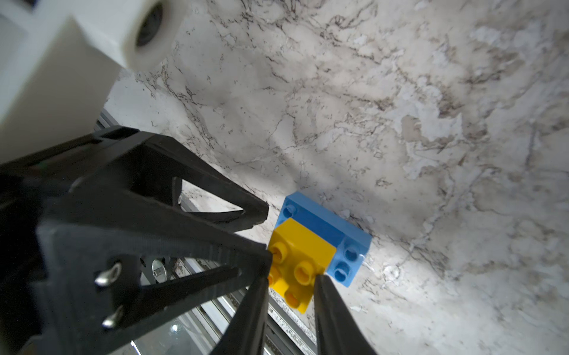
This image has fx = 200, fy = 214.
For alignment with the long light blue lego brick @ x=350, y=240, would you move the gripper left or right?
Right.

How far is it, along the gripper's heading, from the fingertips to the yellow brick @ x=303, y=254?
Approximately 0.9 cm.

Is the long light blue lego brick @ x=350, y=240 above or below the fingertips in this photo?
Above.

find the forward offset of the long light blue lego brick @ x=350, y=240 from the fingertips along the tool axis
Approximately 3.2 cm.

